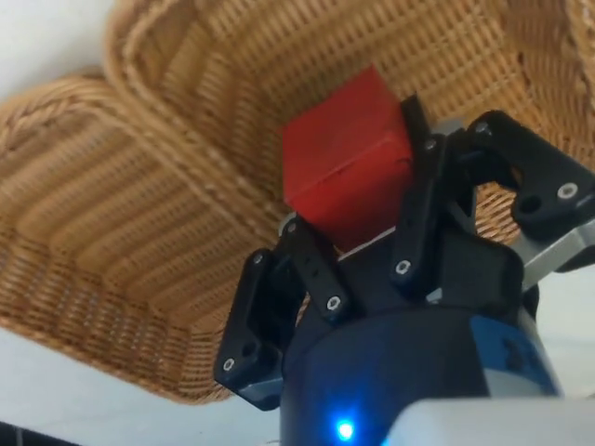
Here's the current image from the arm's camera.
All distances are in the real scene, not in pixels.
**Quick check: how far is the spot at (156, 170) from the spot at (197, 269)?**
I'd say 10.6 centimeters.

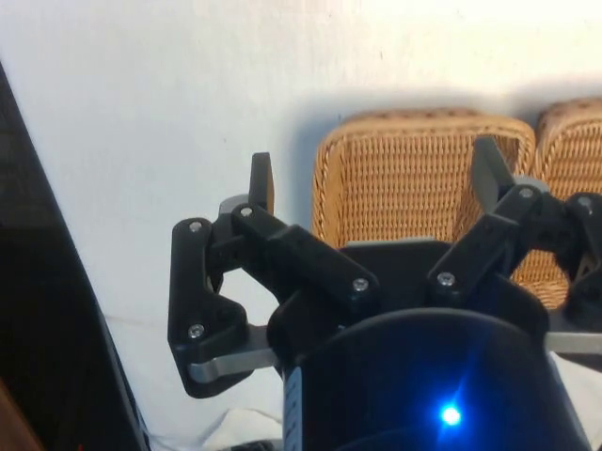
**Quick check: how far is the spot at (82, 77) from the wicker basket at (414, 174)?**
I'd say 32.7 centimeters.

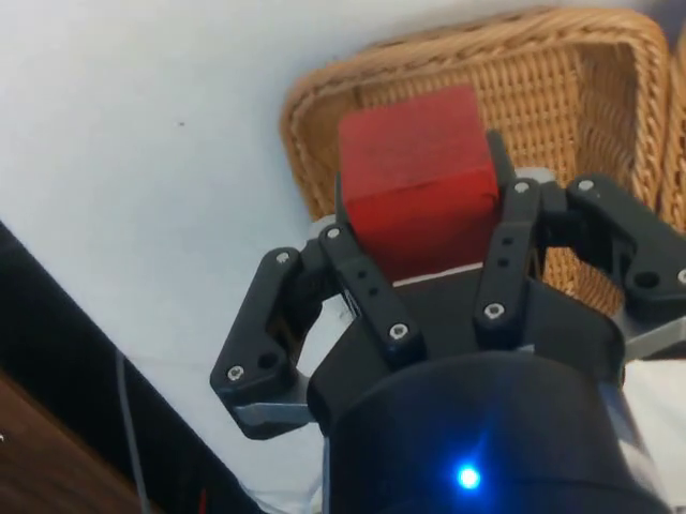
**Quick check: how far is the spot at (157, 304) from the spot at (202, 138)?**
I'd say 19.7 centimeters.

